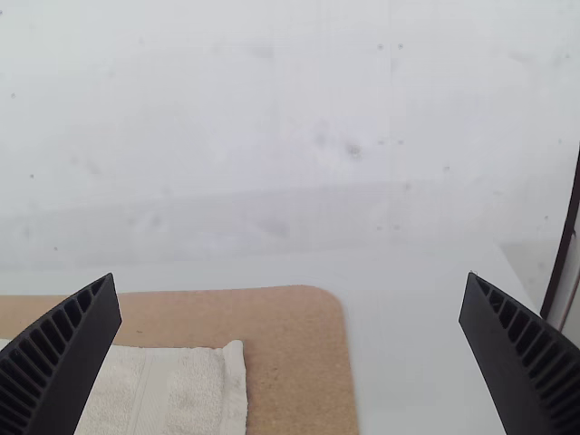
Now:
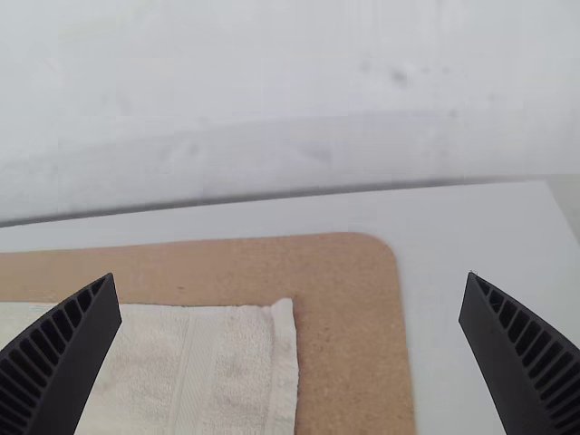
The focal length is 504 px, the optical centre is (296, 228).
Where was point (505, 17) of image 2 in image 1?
[458, 87]
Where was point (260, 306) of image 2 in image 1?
[212, 348]
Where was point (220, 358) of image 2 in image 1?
[174, 392]
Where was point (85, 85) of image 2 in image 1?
[58, 148]
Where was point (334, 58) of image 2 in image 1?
[292, 132]
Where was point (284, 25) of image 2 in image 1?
[245, 98]
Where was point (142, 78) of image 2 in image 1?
[111, 145]
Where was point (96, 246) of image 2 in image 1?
[62, 292]
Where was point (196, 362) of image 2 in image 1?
[151, 395]
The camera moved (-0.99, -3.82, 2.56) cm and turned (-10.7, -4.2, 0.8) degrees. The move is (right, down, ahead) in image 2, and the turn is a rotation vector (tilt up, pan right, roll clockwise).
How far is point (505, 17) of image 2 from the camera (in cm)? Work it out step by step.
In image 1: (458, 87)
Lens distortion: too large to triangulate
Depth ≈ 60.2 cm
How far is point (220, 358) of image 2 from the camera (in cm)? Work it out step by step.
In image 1: (174, 392)
Lens distortion: too large to triangulate
Depth ≈ 36.1 cm
